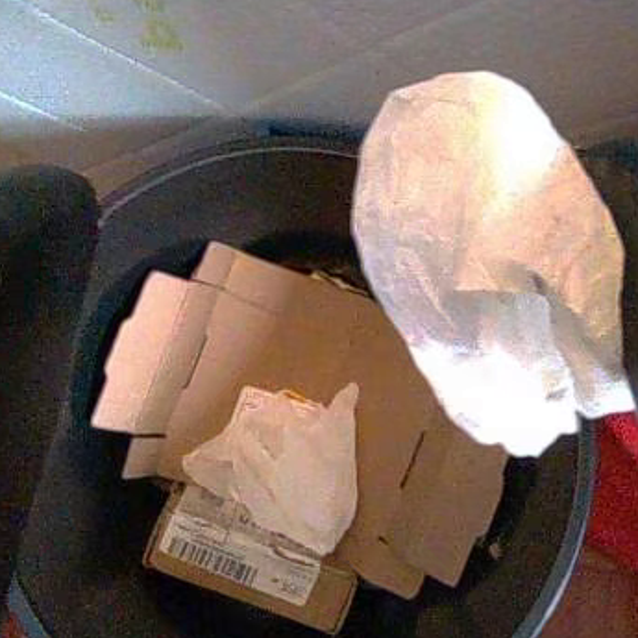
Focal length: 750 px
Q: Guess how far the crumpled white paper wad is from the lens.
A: 0.087 m
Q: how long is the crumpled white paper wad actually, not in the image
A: 0.050 m
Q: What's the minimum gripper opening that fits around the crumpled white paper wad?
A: 0.032 m
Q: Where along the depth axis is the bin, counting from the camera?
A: 0.341 m
